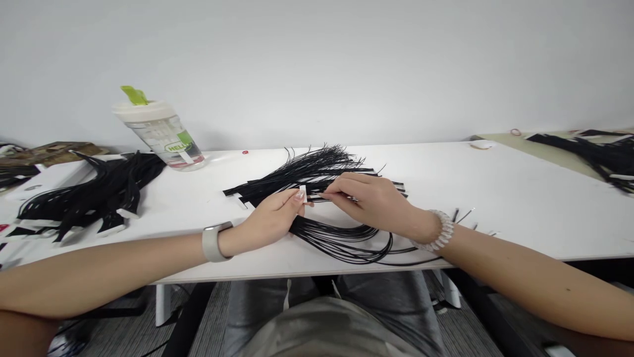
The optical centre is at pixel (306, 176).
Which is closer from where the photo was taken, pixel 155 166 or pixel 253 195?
pixel 253 195

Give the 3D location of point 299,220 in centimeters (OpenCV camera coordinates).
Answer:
(-0.9, 7.7, 21.6)

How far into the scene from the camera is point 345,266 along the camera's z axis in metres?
0.198

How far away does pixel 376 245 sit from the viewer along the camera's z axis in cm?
22.1

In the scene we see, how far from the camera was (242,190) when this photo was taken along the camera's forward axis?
1.020 ft

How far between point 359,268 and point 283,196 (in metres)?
0.149

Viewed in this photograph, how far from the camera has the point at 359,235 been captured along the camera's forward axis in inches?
8.79

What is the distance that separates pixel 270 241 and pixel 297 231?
0.038m

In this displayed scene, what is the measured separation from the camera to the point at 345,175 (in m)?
0.200

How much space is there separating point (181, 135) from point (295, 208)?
1.105ft

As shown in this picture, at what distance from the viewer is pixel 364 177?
18.6 cm

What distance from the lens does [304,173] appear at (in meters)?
0.355

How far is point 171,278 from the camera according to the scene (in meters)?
0.186

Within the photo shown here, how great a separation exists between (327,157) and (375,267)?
305 millimetres

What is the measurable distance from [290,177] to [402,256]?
24.4cm

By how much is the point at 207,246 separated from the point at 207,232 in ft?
0.062

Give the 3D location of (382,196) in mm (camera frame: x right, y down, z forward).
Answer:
(78, 26, 165)

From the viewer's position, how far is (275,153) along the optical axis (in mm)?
467

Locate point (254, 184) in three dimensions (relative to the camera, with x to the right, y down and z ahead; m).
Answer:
(-0.103, 0.019, 0.324)
